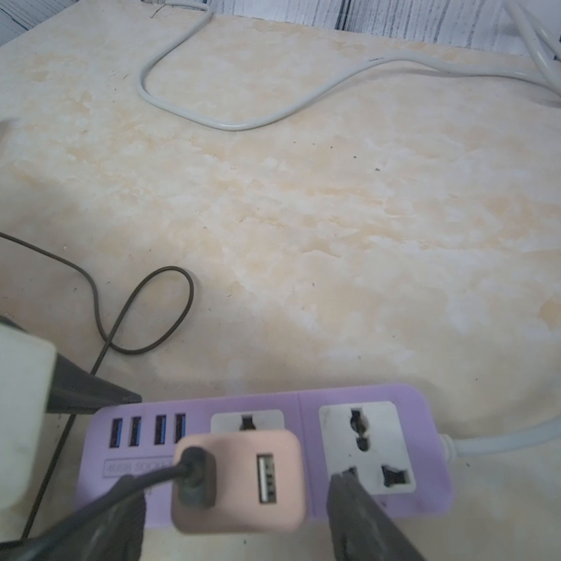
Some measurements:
Q: After rotating the image 360 degrees, is the pink plug adapter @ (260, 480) on the right or left of the lavender power strip?
A: right
Q: Reading the objects left to right like words in a sentence, does the pink plug adapter come before or after the lavender power strip?
A: after
Q: If this photo were converted to a disparity image with closer points shown lighter, which would be lighter, the lavender power strip or the pink plug adapter?
A: the pink plug adapter
